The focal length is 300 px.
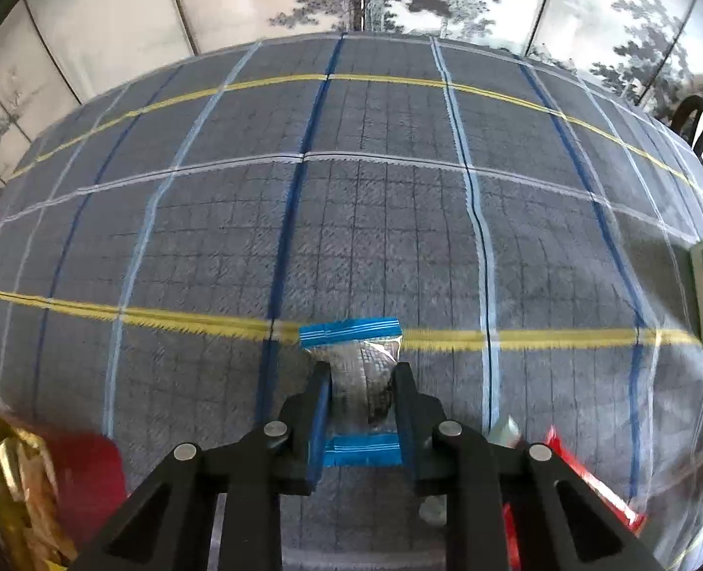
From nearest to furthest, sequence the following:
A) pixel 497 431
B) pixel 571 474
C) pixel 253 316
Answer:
1. pixel 571 474
2. pixel 497 431
3. pixel 253 316

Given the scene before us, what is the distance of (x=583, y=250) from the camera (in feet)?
0.480

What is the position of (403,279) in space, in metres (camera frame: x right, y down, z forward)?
(0.025, -0.003, 0.144)

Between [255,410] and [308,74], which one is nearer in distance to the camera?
[255,410]

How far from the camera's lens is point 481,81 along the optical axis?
0.714 ft

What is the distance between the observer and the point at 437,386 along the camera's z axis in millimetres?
125

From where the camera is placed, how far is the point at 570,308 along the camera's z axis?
0.435 feet

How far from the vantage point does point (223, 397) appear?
0.412ft

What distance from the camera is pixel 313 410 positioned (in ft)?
0.269

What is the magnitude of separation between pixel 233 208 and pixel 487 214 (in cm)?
14.7

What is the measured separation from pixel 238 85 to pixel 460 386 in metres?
0.297

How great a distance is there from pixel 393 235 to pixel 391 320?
0.051m

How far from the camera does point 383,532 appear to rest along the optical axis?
10.0cm

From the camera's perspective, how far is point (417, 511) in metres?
0.103

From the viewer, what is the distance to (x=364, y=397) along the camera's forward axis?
0.110 m

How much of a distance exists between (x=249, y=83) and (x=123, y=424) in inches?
11.19

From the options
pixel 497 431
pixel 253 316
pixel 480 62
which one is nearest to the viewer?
pixel 497 431

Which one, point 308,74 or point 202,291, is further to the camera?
point 308,74

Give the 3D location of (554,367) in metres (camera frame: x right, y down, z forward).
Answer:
(0.102, 0.041, 0.124)

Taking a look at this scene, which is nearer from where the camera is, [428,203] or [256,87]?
[428,203]

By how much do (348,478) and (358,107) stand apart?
23.2 cm

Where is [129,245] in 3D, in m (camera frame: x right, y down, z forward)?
(-0.149, -0.028, 0.161)

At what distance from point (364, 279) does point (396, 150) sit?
9.2cm
